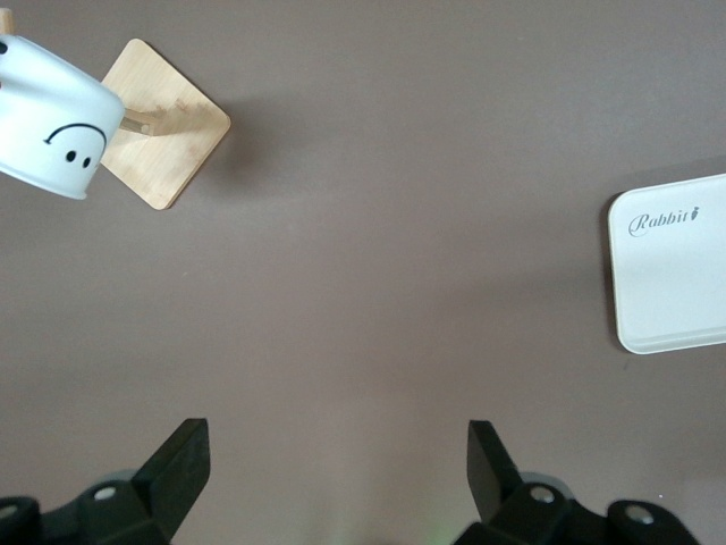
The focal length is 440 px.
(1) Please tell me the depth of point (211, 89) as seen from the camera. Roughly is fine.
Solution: about 57 cm
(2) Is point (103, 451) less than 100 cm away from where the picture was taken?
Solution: yep
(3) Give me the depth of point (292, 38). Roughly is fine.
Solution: about 55 cm
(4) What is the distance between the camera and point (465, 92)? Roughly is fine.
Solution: about 55 cm
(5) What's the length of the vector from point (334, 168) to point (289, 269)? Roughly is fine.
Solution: about 15 cm
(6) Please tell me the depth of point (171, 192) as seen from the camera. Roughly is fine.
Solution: about 59 cm
